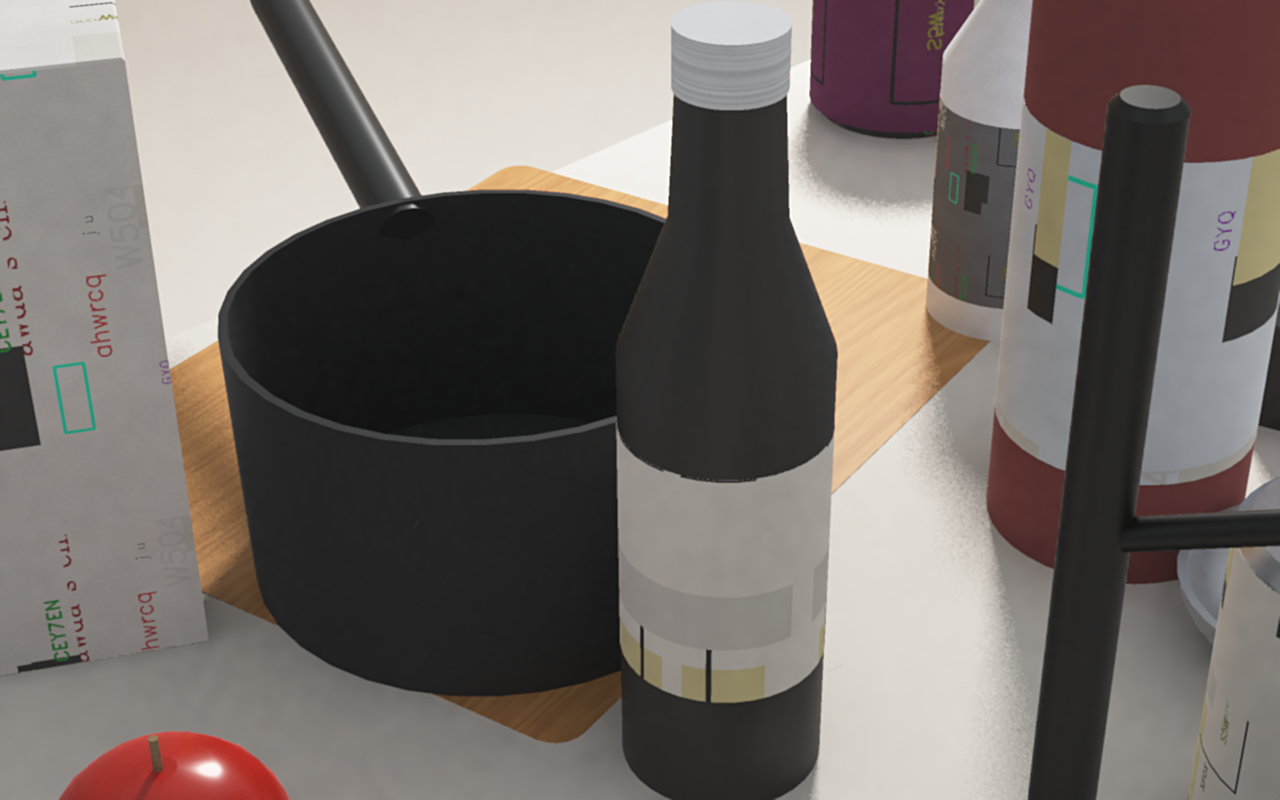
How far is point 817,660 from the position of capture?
609mm

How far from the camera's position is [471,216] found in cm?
75.5

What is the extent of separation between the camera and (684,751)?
608 mm

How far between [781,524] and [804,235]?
1.244 feet

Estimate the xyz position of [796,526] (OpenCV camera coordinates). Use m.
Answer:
(0.042, 0.034, 0.572)

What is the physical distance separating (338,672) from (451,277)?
16.4 centimetres

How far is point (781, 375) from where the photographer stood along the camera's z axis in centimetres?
54.6

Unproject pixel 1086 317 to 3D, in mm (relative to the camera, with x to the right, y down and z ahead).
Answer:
(84, -16, 398)

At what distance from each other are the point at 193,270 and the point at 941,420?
1.553 m

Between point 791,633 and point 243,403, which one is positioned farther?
point 243,403

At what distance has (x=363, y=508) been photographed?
0.629 meters

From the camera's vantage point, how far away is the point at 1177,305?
0.653 meters

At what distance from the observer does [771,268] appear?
1.772ft

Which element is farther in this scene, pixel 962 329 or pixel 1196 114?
pixel 962 329

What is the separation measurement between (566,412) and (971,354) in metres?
0.168

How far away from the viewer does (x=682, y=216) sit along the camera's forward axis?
0.538m

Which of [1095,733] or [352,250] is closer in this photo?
[1095,733]

